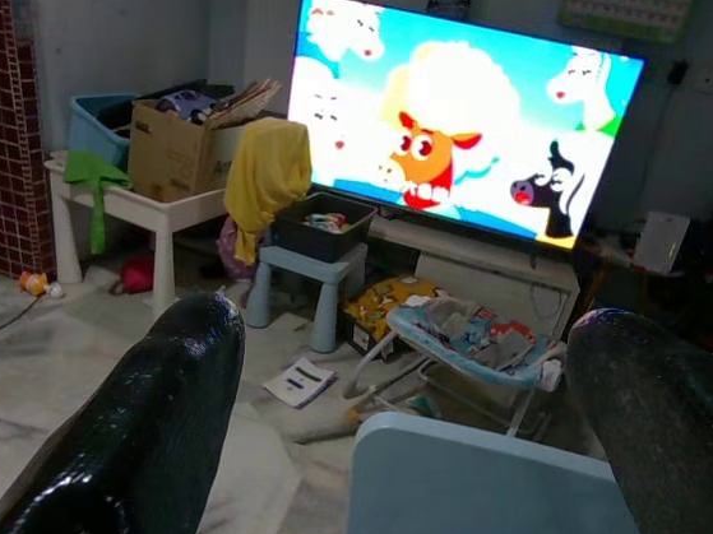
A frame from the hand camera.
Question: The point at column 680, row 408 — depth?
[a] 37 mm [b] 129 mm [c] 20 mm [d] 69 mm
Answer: d

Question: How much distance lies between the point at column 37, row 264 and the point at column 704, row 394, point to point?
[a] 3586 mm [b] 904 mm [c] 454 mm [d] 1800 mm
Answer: d

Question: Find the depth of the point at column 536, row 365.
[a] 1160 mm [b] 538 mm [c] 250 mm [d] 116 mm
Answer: a

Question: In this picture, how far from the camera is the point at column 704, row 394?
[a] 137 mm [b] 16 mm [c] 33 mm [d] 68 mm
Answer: d

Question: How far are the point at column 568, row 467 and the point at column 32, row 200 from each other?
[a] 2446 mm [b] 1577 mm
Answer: b

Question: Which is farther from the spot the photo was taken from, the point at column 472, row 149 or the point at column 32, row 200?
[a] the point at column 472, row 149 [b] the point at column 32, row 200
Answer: a

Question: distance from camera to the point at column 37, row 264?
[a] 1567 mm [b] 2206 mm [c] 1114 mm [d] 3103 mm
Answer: a

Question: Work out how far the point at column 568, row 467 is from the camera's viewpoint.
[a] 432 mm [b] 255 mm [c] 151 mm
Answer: a

